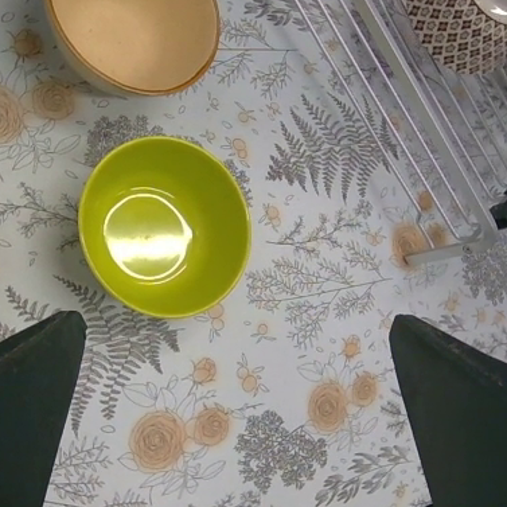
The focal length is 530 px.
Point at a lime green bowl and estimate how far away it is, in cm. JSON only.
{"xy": [164, 223], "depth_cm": 36.8}
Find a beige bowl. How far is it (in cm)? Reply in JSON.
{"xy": [128, 8], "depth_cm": 36.6}
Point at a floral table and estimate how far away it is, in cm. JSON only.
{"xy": [292, 445], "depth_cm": 40.8}
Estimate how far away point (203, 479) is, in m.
0.37
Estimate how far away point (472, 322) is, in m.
0.53
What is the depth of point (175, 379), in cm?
36.6
